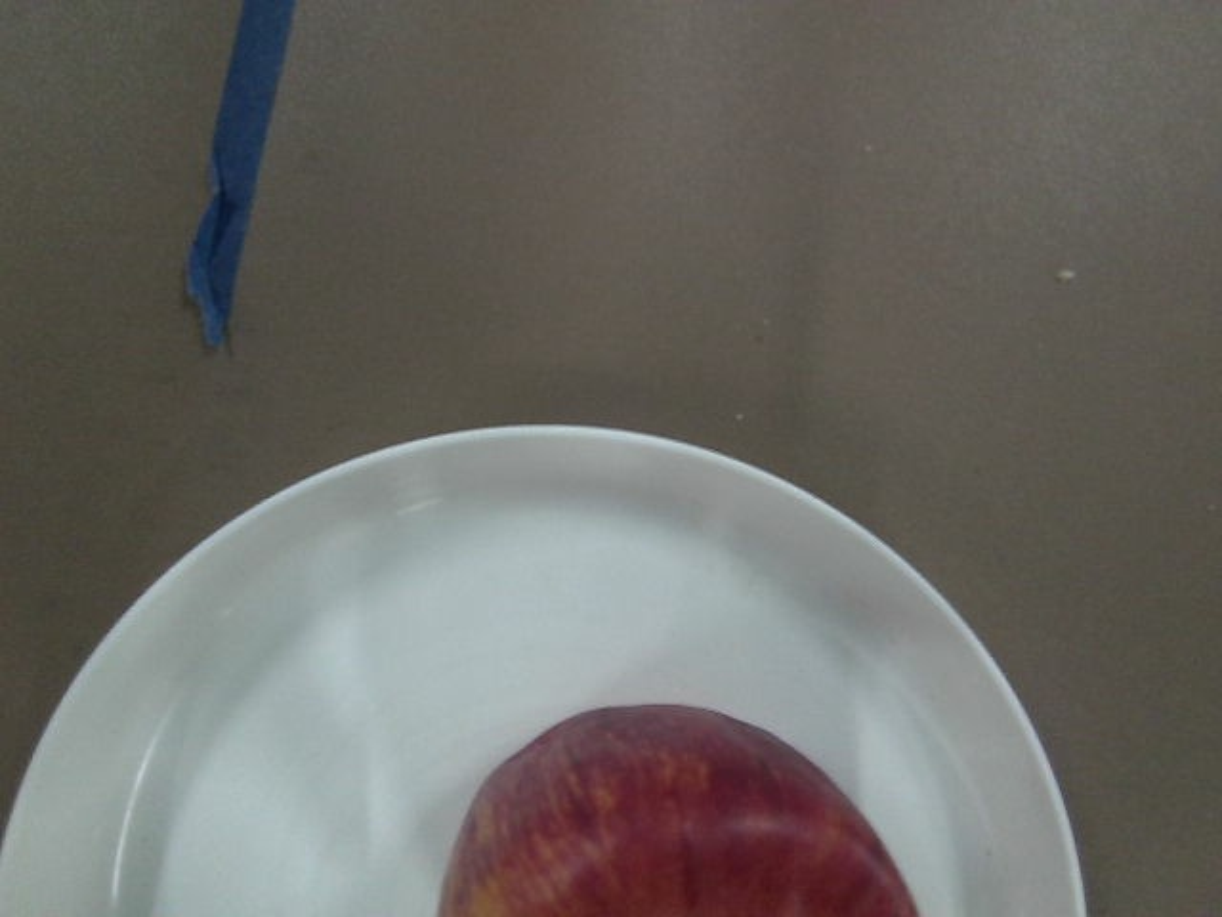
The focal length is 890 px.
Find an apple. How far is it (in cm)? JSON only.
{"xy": [655, 810], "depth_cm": 11.3}
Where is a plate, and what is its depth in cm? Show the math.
Pixel: (273, 744)
Endpoints: (83, 671), (999, 671)
Apparent size = 999 - 83 = 916 px
True size: about 15.6 cm
Distance = focal length * true size / apparent size = 890 * 15.6 / 916 = 15.2 cm
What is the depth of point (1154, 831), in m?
0.173
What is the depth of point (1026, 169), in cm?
17.5
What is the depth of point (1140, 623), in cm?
17.4
